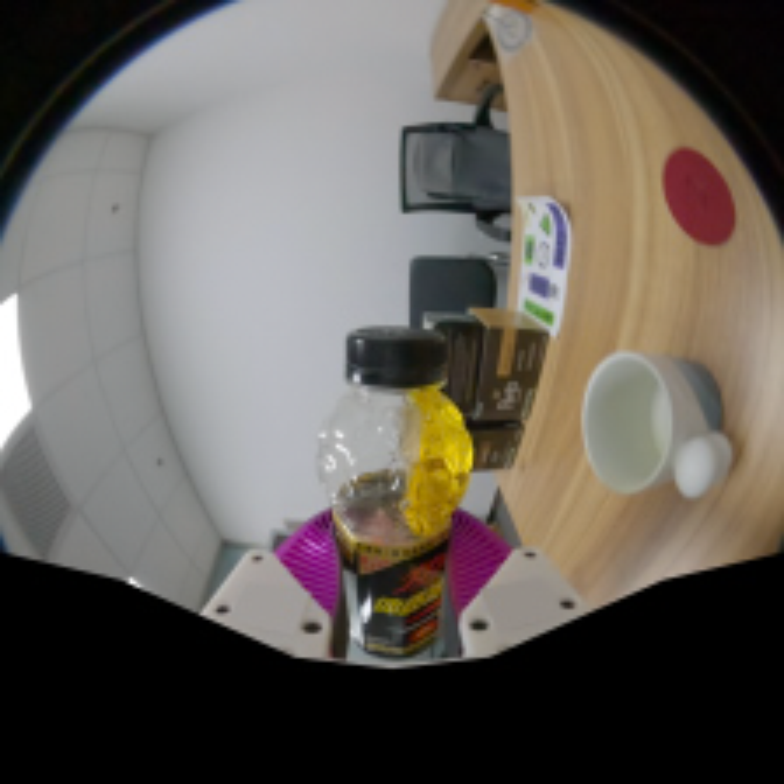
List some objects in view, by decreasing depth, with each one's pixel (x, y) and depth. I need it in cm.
- black office chair: [460, 285]; 126.1 cm
- black office chair: [446, 166]; 85.9 cm
- black cardboard box: [495, 446]; 48.3 cm
- black cardboard box: [512, 351]; 39.4 cm
- black cardboard box: [463, 334]; 39.2 cm

